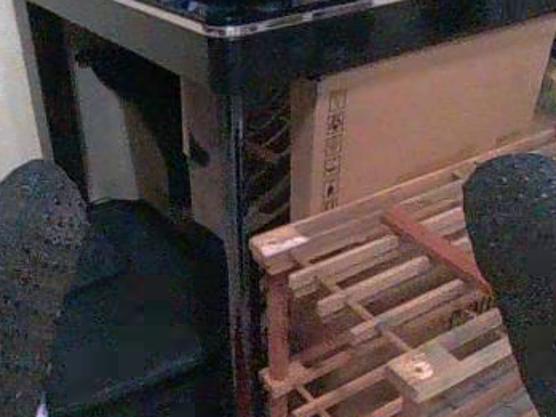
closer to camera: pixel column 21, row 214 or pixel column 478, row 174?

pixel column 21, row 214

Say the depth of pixel column 13, row 384. Use centimetres.

7.4 centimeters

Could you estimate how far pixel column 98, row 95 is from the camera, in centimetres?

115.9 centimeters

